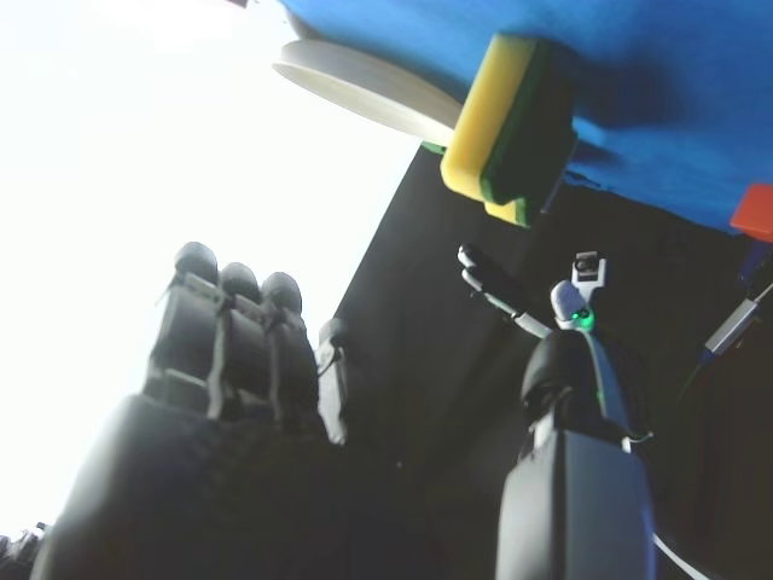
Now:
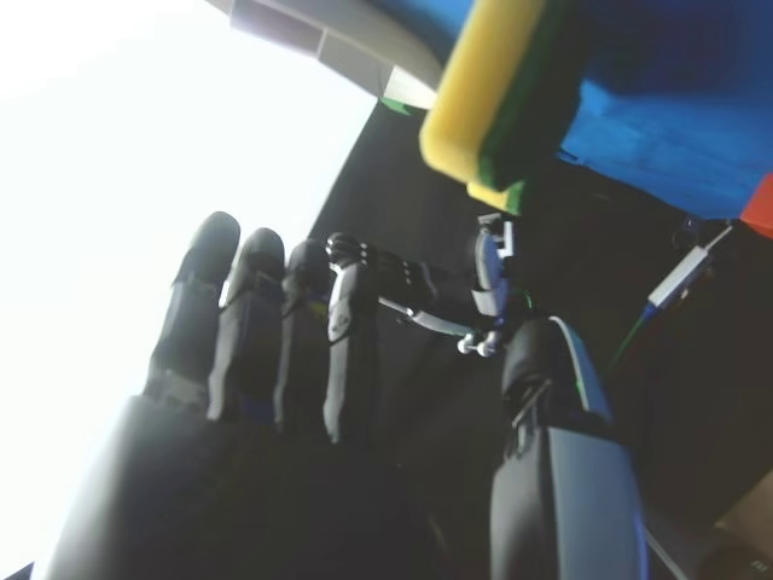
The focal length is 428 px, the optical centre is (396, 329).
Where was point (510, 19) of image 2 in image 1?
[501, 79]
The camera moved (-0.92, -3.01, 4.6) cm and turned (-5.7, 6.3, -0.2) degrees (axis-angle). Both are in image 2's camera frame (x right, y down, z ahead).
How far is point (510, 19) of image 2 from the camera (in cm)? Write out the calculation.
Same point in image 1: (501, 79)
Lens distortion: too large to triangulate
Depth: about 13.2 cm
